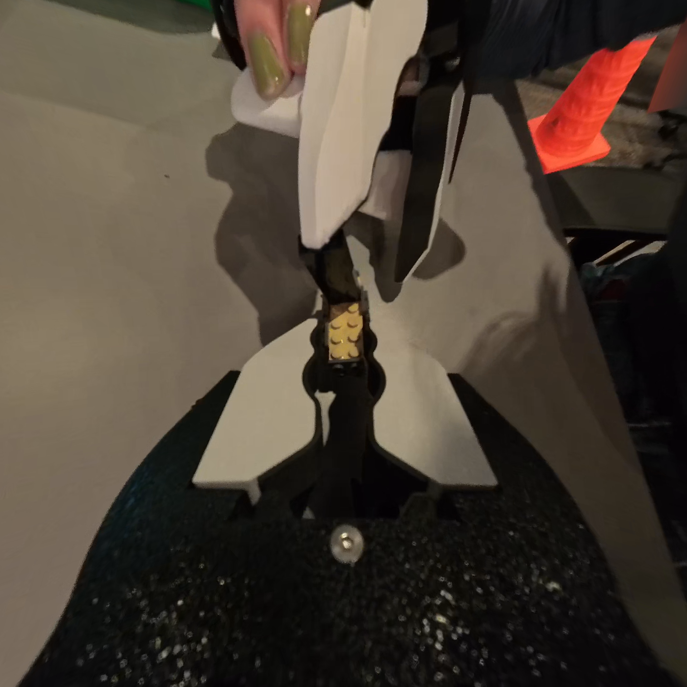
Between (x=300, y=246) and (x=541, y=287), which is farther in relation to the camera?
(x=541, y=287)

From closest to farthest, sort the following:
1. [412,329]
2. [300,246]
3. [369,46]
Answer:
[369,46], [300,246], [412,329]

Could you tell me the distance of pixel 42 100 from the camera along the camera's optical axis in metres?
0.17

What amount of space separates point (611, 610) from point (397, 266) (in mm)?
137

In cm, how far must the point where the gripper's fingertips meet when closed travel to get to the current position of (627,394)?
24.2

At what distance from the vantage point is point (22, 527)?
10.8 cm

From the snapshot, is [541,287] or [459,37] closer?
[459,37]

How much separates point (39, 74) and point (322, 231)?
0.24 m

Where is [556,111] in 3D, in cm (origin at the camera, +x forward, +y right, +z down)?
(121.3, 89.5, -97.5)

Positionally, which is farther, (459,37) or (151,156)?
(151,156)

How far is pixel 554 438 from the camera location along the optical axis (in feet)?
0.51

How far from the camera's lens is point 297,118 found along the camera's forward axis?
86 mm

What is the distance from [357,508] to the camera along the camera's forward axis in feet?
0.43

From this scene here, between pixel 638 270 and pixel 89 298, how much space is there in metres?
0.39

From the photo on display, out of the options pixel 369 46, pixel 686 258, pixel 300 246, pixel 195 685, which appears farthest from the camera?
pixel 686 258

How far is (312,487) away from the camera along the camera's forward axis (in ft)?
0.43

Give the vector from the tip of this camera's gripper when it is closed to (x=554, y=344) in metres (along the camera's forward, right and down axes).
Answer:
(0.033, 0.130, 0.010)

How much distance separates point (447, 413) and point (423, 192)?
10.9cm

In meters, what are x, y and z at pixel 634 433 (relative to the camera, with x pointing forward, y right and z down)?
(0.207, 0.210, 0.065)

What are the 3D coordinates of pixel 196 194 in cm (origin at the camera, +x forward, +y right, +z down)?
(17.0, -8.7, -8.8)

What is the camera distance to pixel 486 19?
12.7 centimetres

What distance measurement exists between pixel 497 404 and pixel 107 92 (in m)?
0.30

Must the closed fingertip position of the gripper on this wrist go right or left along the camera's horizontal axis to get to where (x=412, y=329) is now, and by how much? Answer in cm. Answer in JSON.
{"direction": "right", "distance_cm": 3.9}

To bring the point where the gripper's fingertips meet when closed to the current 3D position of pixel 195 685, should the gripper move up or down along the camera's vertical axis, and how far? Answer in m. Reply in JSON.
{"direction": "down", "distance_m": 0.052}

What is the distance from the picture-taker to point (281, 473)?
6.6 centimetres

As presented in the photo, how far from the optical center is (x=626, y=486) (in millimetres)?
154

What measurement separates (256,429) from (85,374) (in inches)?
4.24
